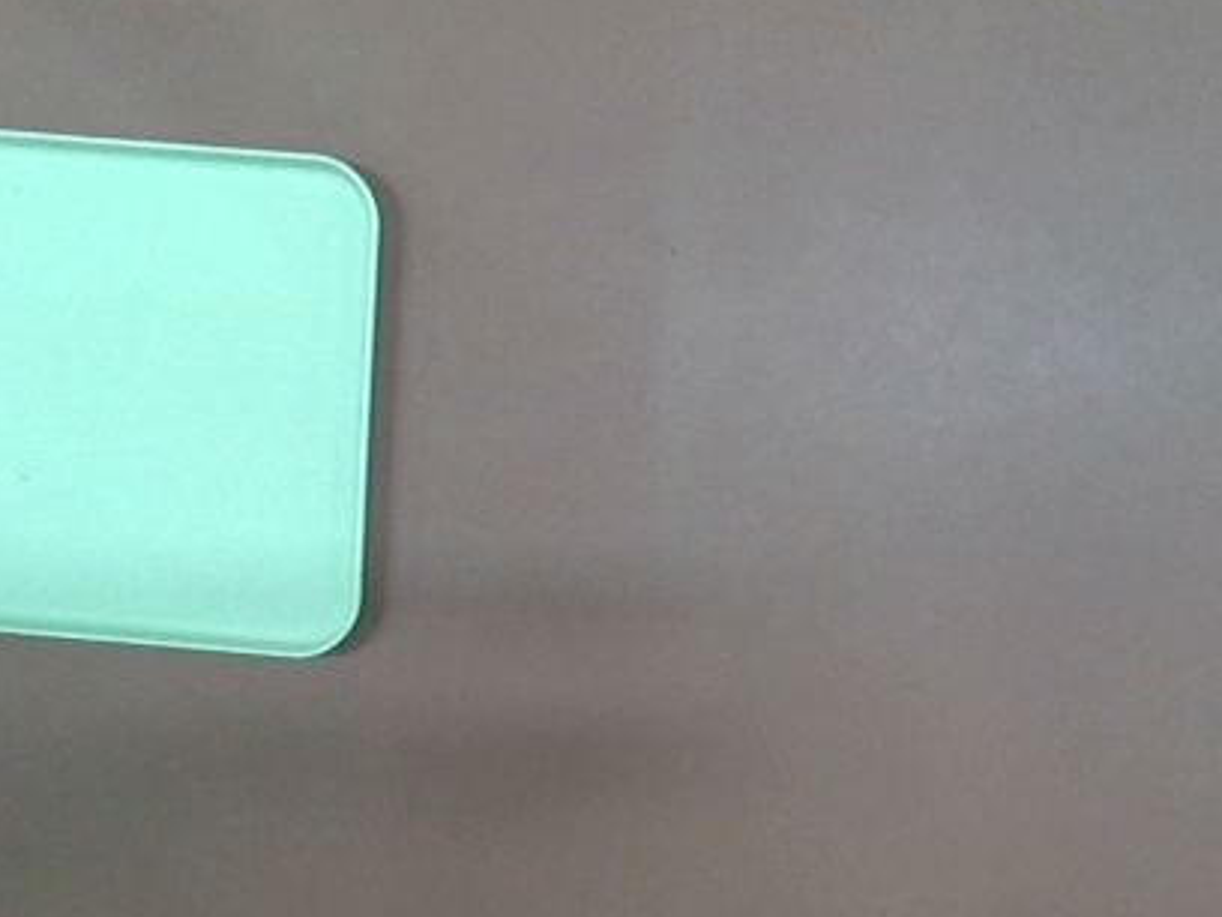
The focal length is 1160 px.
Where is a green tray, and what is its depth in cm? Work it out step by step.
Location: (79, 355)
Edges: (51, 634), (90, 138)
Apparent span = sqrt((90 - 51)^2 + (634 - 138)^2) = 498 px
Real span: about 26.8 cm
Depth = focal length * real span / apparent span = 1160 * 26.8 / 498 = 62.4 cm
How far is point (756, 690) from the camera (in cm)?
63.3
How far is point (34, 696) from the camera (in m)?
0.64
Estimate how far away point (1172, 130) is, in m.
0.60
